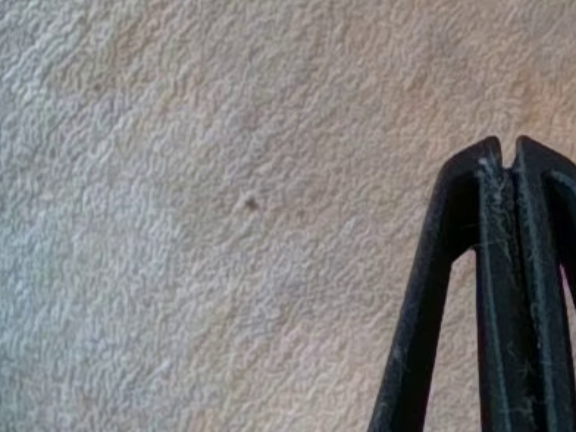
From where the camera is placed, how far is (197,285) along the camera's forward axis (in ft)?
2.092

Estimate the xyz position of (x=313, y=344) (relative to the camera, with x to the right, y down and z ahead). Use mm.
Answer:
(18, 84, 630)

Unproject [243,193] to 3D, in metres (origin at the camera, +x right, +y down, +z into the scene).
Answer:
(-0.027, -0.014, 0.632)

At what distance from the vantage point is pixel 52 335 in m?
0.650

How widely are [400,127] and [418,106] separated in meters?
0.017

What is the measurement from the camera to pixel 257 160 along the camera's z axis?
63.0 centimetres

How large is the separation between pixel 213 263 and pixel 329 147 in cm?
10.6

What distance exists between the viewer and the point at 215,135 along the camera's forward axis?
2.076 ft

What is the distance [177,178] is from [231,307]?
90mm

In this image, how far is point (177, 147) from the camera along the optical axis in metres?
0.636

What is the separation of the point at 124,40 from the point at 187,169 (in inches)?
3.61

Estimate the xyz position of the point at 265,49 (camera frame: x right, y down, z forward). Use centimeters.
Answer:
(-1.3, -10.6, 62.7)

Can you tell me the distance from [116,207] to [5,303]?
96 mm

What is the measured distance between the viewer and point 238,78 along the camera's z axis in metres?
0.630

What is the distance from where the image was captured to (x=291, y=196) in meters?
0.628

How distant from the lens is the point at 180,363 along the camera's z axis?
2.102 feet

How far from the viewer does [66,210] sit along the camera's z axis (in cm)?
64.6
